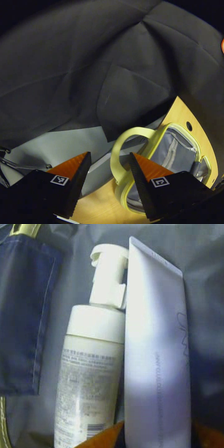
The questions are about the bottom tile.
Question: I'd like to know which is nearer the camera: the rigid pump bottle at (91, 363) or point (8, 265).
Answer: The rigid pump bottle at (91, 363) is the nearer one.

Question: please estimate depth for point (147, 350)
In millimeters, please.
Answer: Roughly 120 mm.

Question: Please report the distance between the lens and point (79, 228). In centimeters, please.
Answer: 20.4 cm, roughly.

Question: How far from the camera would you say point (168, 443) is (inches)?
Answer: Maybe 4.1 in.

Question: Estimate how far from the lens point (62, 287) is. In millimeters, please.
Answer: Close to 215 mm.

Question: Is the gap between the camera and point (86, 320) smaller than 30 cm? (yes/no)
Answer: yes

